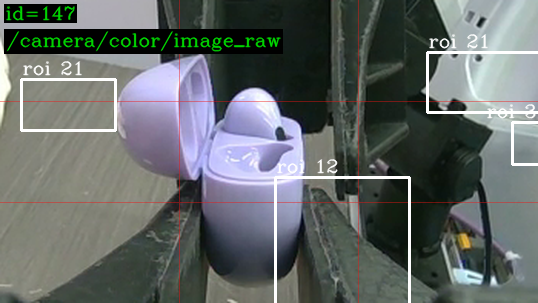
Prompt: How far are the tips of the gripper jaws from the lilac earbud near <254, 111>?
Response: Around 2.5 cm

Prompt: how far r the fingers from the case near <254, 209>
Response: Around 3.8 cm

